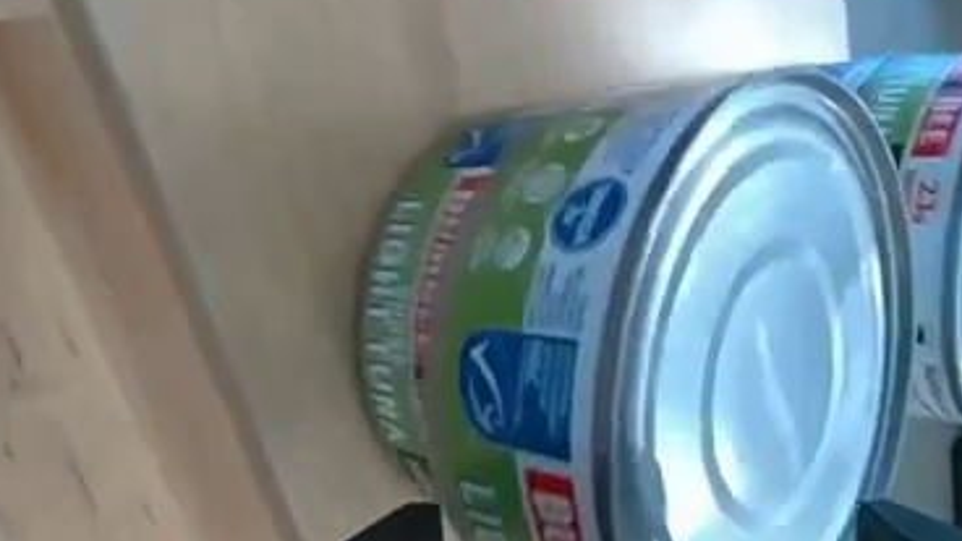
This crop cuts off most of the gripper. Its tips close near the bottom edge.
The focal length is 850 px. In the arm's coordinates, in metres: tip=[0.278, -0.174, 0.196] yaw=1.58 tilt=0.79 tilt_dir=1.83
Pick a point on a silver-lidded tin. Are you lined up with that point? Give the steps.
Silver-lidded tin: at (665, 380)
Spot straight below the gripper: (655, 533)
Offset right in the picture: about 0.002 m
Offset up in the picture: about 0.020 m
Picture right, in the arm's axes = (cos(yaw), sin(yaw)) = (cos(1.58), sin(1.58)) = (-0.009, 1.000)
Picture up, in the arm's axes = (-sin(yaw), cos(yaw)) = (-1.000, -0.009)
Move = offset right * picture right + offset up * picture up = 0.002 * (-0.009, 1.000) + 0.020 * (-1.000, -0.009) = (-0.020, 0.002) m
New position = tip + move = (0.278, -0.174) + (-0.020, 0.002) = (0.258, -0.172) m
Length of the move = sqrt((-0.020)^2 + 0.002^2) = 0.02010 m
Lined up (within 0.02 m)? 0.02010 >= 0.02, so no
